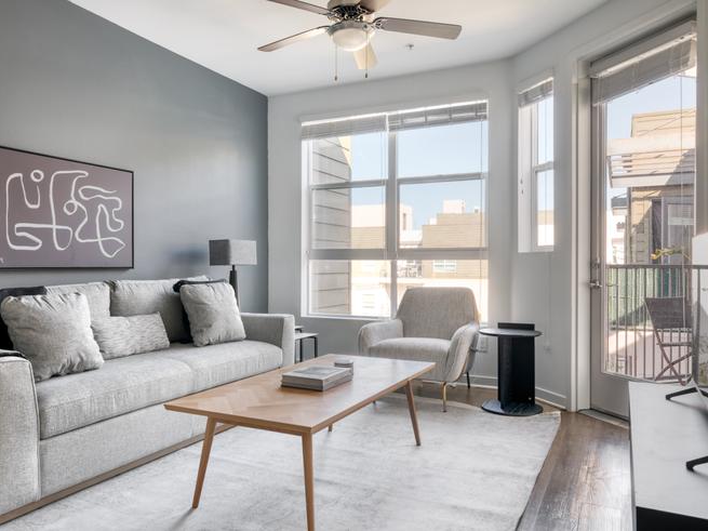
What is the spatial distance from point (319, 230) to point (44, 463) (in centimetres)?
349

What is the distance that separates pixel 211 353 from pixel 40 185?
1452mm

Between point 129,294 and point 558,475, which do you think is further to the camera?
point 129,294

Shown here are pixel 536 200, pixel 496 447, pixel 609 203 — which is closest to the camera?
pixel 496 447

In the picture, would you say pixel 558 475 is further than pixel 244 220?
No

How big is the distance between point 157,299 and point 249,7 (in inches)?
80.7

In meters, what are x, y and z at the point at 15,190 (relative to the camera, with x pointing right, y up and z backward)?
(-1.97, 0.43, -3.05)

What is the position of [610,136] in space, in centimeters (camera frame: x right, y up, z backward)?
(175, 88, -364)

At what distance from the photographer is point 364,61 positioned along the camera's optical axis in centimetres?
328

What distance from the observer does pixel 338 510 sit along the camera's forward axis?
2183 mm

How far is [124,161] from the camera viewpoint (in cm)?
381

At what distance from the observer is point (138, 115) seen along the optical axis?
154 inches

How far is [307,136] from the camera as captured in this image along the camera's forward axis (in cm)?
530

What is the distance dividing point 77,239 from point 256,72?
2.24m

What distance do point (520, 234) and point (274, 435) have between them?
2.57 m

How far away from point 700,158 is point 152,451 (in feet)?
10.5

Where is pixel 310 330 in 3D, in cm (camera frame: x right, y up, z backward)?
(-43, -65, -529)

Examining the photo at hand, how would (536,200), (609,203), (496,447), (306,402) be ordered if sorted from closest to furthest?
(306,402)
(496,447)
(609,203)
(536,200)

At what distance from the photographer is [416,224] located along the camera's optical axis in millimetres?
4913

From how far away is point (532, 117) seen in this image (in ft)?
14.4

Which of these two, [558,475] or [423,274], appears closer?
[558,475]

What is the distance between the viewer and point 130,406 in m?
2.60

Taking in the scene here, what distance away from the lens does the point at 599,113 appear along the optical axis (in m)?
3.73
